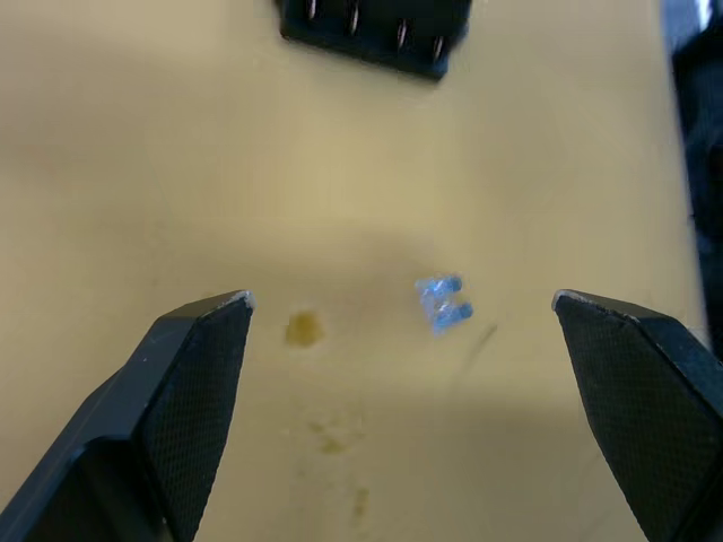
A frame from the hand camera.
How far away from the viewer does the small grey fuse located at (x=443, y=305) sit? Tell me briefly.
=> Looks like 0.142 metres.
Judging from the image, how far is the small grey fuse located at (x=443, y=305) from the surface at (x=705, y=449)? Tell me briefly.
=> Straight line: 0.086 metres.
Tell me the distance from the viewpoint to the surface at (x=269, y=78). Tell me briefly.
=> Looks like 0.142 metres.
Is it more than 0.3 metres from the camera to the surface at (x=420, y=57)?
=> No
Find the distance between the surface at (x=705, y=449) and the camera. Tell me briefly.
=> Looks like 0.059 metres.
